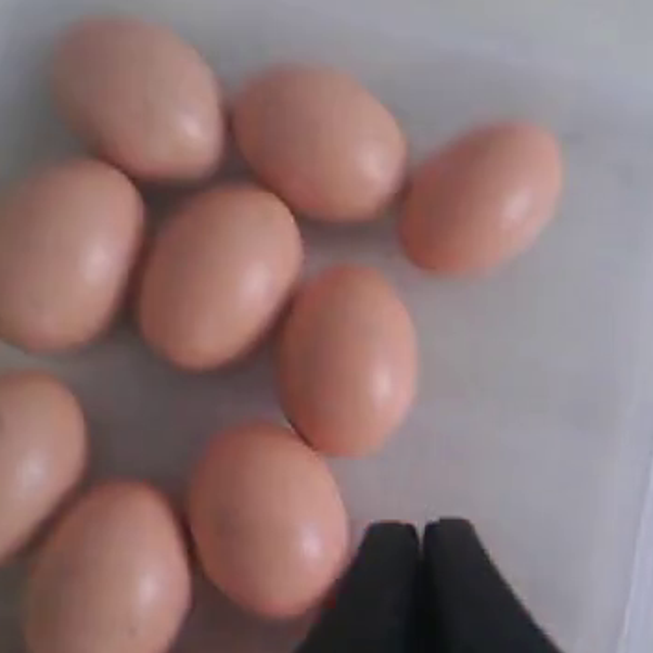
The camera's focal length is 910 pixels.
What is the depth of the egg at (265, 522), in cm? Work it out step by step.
Physical size ≈ 4.3 cm
Edge pixels: (212, 581), (322, 460)
Apparent size = √((322 − 212)² + (581 − 460)²) = 164 px
Depth = focal length × physical size / apparent size = 910 × 4.3 / 164 = 23.9 cm
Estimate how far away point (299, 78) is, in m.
0.264
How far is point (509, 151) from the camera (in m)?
0.261
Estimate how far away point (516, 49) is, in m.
0.322
